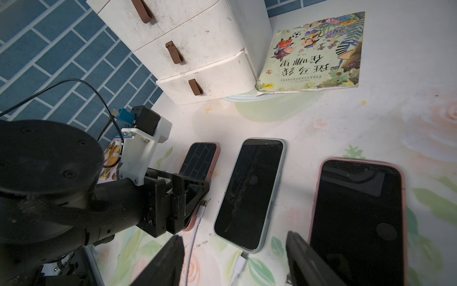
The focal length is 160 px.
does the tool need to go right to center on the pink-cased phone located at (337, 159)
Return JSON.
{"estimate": true}

